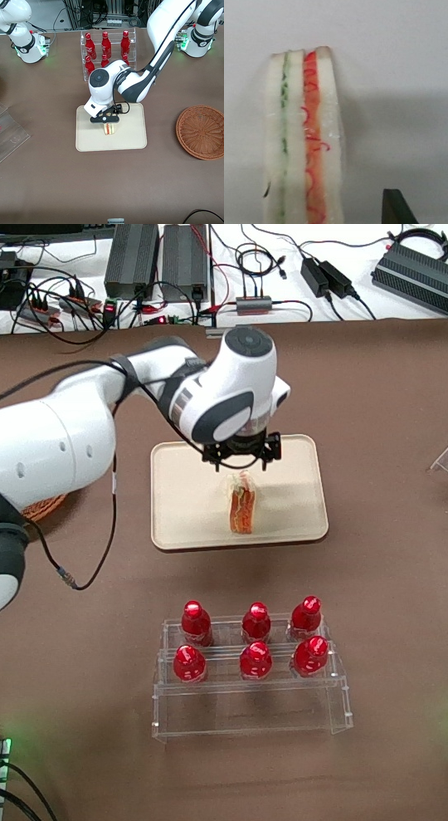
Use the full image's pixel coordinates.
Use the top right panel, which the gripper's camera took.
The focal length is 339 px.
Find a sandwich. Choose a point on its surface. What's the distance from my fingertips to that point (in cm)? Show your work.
Where the fingertips would meet: pixel (285, 193), depth: about 16.3 cm
Sandwich: pixel (302, 159), depth: about 21.5 cm
Forward = object depth - fingertip depth = 21.5 - 16.3 = 5.2 cm
Right of the fingertips: about 0.7 cm
Down from the fingertips: about -0.5 cm
Total distance = sqrt(forward^2 + right^2 + down^2) = sqrt(5.2^2 + 0.7^2 + (-0.5)^2) = 5.3 cm
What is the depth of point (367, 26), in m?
0.27
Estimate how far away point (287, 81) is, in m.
0.24
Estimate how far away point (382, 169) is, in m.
0.28
